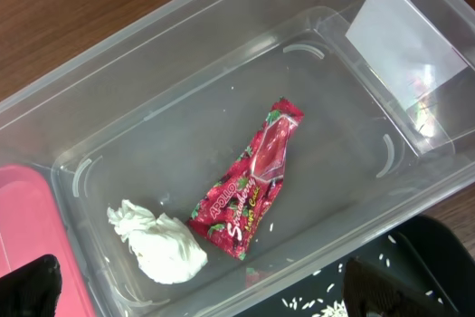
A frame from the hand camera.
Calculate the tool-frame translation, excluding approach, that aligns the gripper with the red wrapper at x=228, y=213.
It's 2.2 centimetres right and 6.8 centimetres down.
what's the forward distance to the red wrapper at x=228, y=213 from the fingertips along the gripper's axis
Roughly 13.1 centimetres ahead of the tips.
